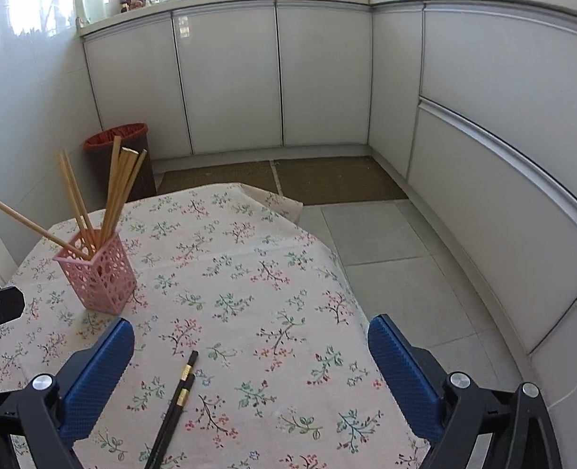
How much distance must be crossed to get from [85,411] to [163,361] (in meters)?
0.272

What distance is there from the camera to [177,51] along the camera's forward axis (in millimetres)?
921

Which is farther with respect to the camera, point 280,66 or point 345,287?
point 280,66

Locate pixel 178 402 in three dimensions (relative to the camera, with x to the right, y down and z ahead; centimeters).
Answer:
(-11.1, 17.7, 25.4)

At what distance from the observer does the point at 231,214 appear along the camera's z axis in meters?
0.528

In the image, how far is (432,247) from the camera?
861mm

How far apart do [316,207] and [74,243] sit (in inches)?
32.08

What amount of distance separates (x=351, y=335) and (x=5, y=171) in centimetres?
87.6

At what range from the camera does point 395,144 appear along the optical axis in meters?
1.054

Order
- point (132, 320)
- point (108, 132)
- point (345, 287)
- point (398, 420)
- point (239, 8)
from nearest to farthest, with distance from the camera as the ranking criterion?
point (398, 420)
point (132, 320)
point (345, 287)
point (239, 8)
point (108, 132)

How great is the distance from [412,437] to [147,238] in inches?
19.55

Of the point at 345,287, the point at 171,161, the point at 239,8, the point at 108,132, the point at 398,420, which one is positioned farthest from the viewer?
the point at 171,161

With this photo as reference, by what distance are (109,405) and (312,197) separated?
94.8cm

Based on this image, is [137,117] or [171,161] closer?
[137,117]

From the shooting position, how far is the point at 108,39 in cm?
81.0

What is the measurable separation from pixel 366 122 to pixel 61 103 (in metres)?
1.263

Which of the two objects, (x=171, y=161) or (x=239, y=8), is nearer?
(x=239, y=8)

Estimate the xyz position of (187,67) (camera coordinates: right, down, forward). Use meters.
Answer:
(-0.383, -0.669, 0.973)

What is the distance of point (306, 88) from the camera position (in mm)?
1112

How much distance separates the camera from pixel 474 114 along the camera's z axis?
0.580m

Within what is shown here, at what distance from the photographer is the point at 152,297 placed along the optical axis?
0.373 metres

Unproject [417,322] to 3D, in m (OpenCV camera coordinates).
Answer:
(0.323, 0.210, 0.645)

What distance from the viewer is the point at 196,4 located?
0.807m
